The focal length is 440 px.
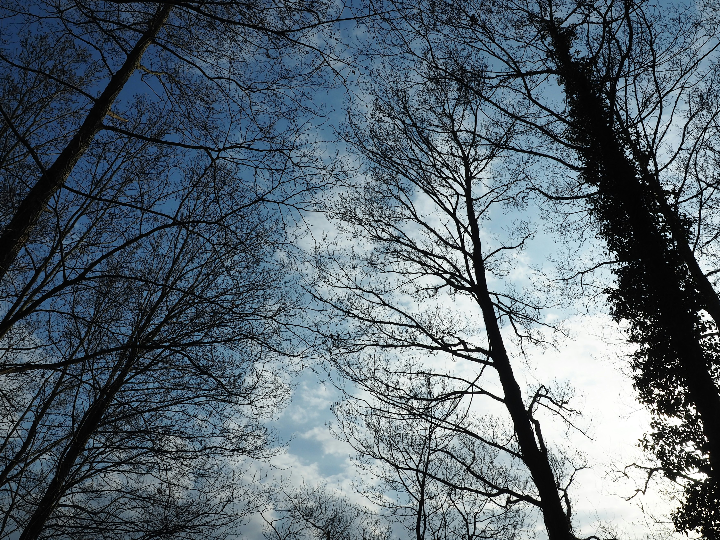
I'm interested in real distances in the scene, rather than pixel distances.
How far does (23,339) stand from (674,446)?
30.2 feet

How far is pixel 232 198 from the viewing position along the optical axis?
404 cm

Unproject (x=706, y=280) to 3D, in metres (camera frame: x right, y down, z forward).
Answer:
(6.46, 0.19, 7.99)

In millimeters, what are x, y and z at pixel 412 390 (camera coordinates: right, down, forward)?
(816, 1846, 6710)

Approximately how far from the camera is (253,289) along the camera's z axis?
603 cm

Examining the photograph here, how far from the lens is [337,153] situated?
3.63 metres

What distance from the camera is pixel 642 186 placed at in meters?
7.21

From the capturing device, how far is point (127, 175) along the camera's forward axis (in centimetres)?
431

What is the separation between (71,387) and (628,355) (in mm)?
8004

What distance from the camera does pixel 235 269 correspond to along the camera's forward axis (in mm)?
4522

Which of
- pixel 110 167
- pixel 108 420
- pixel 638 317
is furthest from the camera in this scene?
pixel 638 317

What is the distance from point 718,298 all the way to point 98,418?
10.4m

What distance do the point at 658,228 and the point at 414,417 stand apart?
4.95m

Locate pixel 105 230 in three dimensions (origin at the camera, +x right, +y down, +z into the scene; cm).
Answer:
(-243, -38, 424)

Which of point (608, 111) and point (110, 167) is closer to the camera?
point (110, 167)

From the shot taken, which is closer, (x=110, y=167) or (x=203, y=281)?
(x=110, y=167)

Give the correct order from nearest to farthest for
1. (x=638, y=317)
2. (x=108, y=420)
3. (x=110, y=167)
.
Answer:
(x=110, y=167) < (x=108, y=420) < (x=638, y=317)

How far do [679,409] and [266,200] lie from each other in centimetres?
704

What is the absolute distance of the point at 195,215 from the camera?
6.16m

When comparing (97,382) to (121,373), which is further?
(121,373)

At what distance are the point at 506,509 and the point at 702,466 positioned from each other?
2.97 m

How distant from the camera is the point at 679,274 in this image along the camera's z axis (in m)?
6.65

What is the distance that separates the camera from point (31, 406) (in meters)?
5.45
